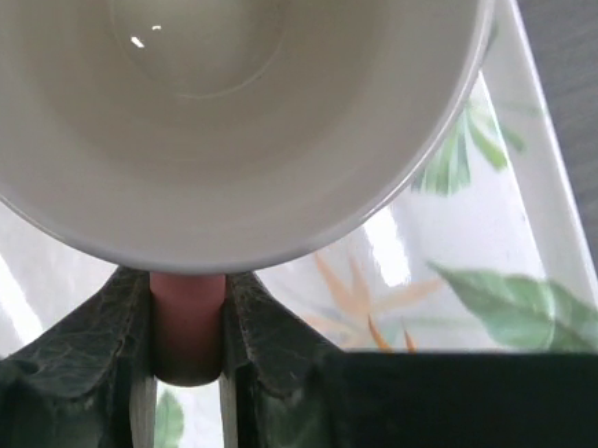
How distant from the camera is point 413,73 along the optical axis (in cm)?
9.0

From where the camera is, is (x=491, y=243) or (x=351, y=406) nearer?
(x=351, y=406)

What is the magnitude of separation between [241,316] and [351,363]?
64mm

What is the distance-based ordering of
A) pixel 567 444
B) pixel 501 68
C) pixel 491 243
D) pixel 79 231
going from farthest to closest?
pixel 491 243, pixel 501 68, pixel 79 231, pixel 567 444

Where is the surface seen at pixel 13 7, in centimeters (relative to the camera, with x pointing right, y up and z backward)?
(-4.6, 3.5, -8.9)

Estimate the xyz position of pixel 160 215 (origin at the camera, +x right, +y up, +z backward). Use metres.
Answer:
(-0.021, 0.001, -0.088)

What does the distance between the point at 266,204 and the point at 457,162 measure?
162 millimetres

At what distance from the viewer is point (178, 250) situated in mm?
85

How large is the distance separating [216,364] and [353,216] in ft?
0.16

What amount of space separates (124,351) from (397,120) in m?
0.05

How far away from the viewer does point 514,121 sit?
0.23m

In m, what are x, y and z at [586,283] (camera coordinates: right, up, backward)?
(0.109, -0.022, -0.250)

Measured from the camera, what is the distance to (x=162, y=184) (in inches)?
3.69

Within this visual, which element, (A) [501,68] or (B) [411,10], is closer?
(B) [411,10]

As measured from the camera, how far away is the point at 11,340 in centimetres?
23.4

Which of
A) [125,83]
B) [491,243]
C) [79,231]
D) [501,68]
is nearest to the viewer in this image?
[79,231]

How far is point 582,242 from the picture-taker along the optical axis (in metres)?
0.24

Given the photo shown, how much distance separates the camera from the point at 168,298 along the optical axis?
11.0cm

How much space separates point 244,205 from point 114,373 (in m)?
0.03

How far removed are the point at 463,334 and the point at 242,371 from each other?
203 millimetres

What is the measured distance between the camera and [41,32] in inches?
3.78

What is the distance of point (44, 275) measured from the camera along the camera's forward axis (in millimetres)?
227

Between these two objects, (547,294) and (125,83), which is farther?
(547,294)
